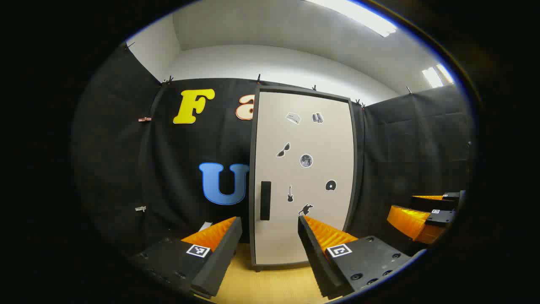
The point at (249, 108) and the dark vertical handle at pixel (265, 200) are 769 millimeters apart.
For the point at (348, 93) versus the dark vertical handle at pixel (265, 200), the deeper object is the point at (348, 93).
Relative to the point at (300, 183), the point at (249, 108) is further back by 506 millimeters.
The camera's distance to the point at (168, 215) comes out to 694 millimeters.
